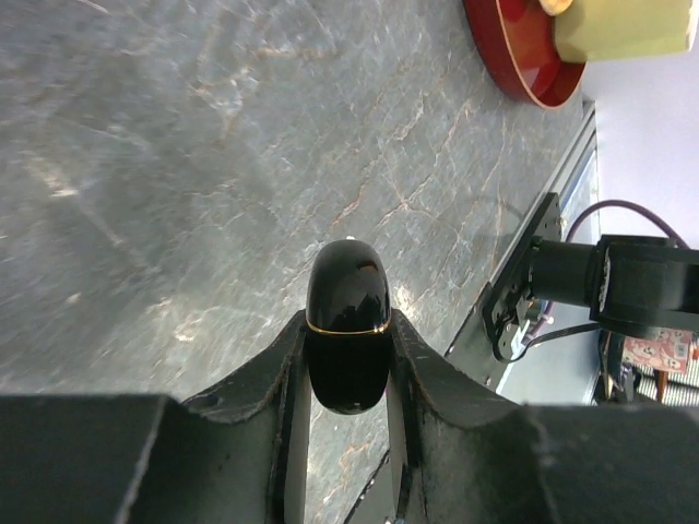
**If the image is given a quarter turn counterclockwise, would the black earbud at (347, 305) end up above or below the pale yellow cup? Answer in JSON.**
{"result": "below"}

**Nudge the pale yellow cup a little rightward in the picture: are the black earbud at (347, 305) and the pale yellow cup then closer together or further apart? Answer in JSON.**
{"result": "further apart"}

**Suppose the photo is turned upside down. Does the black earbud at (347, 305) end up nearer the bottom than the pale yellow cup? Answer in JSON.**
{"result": "no"}

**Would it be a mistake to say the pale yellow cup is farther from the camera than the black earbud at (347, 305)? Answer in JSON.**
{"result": "no"}

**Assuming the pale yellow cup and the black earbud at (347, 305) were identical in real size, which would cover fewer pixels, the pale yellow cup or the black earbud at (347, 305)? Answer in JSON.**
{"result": "the pale yellow cup"}

